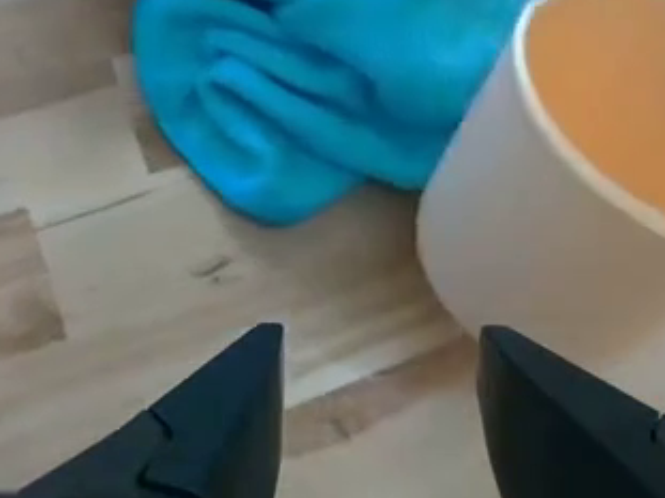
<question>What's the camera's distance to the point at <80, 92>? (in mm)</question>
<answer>229 mm</answer>
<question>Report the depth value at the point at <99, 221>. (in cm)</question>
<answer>22.0 cm</answer>
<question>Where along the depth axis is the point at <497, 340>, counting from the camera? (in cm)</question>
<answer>10.0 cm</answer>
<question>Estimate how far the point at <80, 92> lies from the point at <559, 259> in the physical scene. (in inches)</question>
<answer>6.4 in</answer>
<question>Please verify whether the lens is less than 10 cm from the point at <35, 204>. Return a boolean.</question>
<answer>false</answer>
